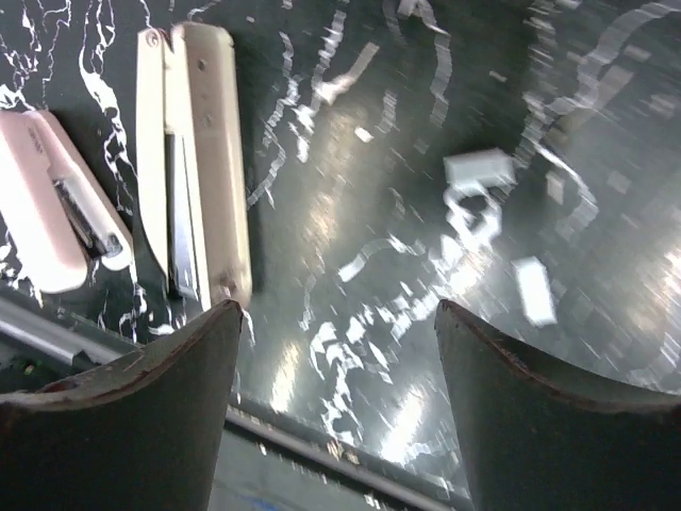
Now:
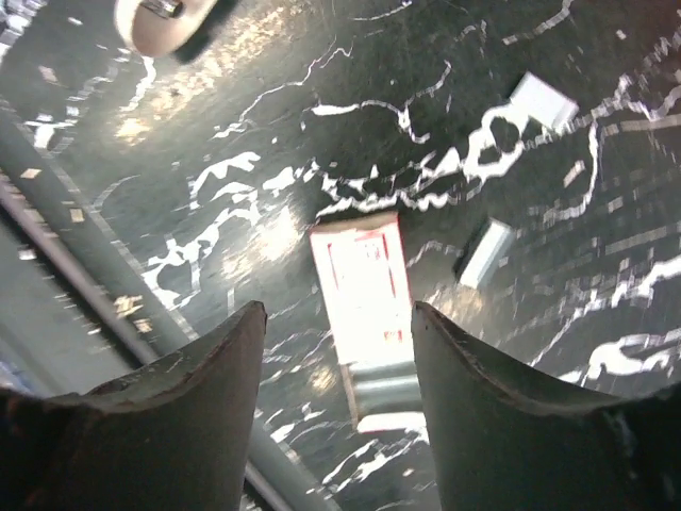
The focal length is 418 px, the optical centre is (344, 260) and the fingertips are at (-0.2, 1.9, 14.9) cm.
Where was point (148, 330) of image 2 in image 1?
[356, 461]
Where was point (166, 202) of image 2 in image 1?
[305, 381]
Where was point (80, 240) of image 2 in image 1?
[283, 424]
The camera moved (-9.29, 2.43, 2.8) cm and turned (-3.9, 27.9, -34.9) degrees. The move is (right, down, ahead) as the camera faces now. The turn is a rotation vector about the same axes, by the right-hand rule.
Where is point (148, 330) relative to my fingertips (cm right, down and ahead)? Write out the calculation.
Match in image 1: (356, 461)
Lens distortion: small
Corrected for the turn = (356, 461) rotated by (3.9, -27.9, 34.9) degrees = (18, 361)
Disparity in x = 18 - 148 = -130 px
Pixels from centre = 18 - 344 = -326 px
Depth = (focal length * move right - pixels from centre * move ahead) / disparity = (418 * (-9.29) - (-326) * 2.8) / (-130) = (-3883.22 - (-912.8)) / (-130) = -2970.42 / (-130) = 22.8 cm
Right of the camera = (x - centre x) * depth / focal length = (148 - 344) * 22.8 / 418 = -10.7 cm
Down from the camera = (y - centre y) * depth / focal length = (330 - 260) * 22.8 / 418 = 3.8 cm
From the fingertips = (right, down, depth) - fingertips = (-10.7, 3.8, 22.8) - (-0.2, 1.9, 14.9) = (-10.5, 1.9, 7.9) cm
Between the fingers? no
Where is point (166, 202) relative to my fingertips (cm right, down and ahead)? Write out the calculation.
Match in image 1: (305, 381)
Lens distortion: small
Corrected for the turn = (305, 381) rotated by (3.9, -27.9, 34.9) degrees = (13, 253)
Disparity in x = 13 - 166 = -153 px
Pixels from centre = 13 - 344 = -331 px
Depth = (focal length * move right - pixels from centre * move ahead) / disparity = (418 * (-9.29) - (-331) * 2.8) / (-153) = (-3883.22 - (-926.8)) / (-153) = -2956.42 / (-153) = 19.3 cm
Right of the camera = (x - centre x) * depth / focal length = (166 - 344) * 19.3 / 418 = -8.2 cm
Down from the camera = (y - centre y) * depth / focal length = (202 - 260) * 19.3 / 418 = -2.7 cm
From the fingertips = (right, down, depth) - fingertips = (-8.2, -2.7, 19.3) - (-0.2, 1.9, 14.9) = (-8.0, -4.6, 4.4) cm
Between the fingers? no
